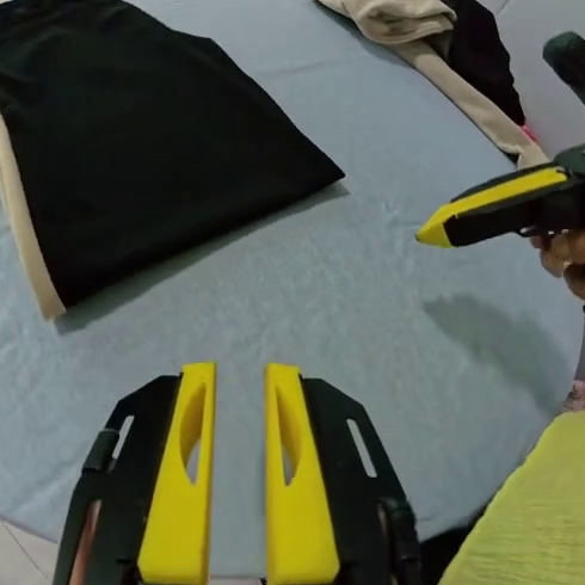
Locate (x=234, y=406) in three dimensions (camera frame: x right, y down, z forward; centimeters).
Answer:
(-4.6, 9.1, 25.6)

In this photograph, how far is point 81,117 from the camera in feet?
1.02

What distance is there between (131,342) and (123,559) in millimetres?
227

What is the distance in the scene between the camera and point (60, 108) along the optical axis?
0.31 meters

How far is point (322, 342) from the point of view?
1.002 feet

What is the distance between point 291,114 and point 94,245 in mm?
306

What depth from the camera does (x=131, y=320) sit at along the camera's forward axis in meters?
0.26

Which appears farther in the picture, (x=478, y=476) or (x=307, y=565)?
(x=478, y=476)

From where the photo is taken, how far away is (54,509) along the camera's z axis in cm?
17.5

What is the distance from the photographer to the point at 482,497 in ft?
0.98

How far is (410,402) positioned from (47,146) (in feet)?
1.48

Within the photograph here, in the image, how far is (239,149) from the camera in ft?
1.15

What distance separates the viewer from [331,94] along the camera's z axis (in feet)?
1.55

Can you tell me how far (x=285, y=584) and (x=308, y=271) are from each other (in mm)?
292

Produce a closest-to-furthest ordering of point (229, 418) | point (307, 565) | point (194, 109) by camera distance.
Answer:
point (307, 565), point (229, 418), point (194, 109)

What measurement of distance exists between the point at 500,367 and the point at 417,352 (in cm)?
13.8

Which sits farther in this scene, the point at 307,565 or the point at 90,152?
the point at 90,152

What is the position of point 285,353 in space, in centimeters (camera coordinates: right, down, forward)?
(-0.5, 5.2, 28.8)

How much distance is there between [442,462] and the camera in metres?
0.30

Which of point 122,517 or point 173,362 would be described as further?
point 173,362

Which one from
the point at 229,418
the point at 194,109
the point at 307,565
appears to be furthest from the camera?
the point at 194,109

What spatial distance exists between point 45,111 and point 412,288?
458 millimetres

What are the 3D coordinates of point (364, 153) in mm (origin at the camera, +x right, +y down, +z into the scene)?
(98, -185, 435)
